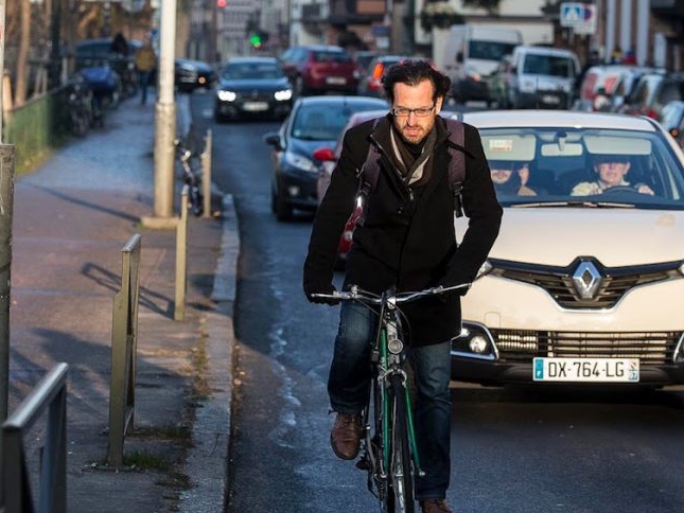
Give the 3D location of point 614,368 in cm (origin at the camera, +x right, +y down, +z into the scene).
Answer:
(136, 56, 1062)

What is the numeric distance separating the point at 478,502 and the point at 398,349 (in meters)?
1.66

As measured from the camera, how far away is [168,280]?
17.3 metres

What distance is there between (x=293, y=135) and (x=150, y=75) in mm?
50138

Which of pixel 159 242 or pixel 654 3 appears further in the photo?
pixel 654 3

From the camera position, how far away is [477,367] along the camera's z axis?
10667 millimetres

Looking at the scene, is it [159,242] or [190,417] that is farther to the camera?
[159,242]

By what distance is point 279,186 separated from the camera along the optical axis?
84.3 feet

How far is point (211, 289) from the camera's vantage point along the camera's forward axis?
1713 cm

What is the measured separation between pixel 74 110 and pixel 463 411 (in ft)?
114

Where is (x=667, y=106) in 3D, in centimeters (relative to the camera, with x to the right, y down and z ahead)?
(506, -233, 3301)

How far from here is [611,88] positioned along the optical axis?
4296 cm

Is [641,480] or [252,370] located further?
[252,370]

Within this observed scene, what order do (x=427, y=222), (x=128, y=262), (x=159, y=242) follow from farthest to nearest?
1. (x=159, y=242)
2. (x=128, y=262)
3. (x=427, y=222)

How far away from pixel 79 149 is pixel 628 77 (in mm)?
10780

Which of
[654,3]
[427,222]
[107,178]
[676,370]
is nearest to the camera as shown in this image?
[427,222]

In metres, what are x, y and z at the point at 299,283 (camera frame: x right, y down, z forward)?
(-0.37, 0.24, 18.54)

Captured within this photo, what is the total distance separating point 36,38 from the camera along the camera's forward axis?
70.2 m

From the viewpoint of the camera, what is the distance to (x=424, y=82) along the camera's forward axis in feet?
23.9

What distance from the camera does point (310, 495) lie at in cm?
904

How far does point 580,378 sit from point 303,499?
221 cm

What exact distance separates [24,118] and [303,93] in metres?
31.4

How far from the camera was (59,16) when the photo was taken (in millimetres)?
49552
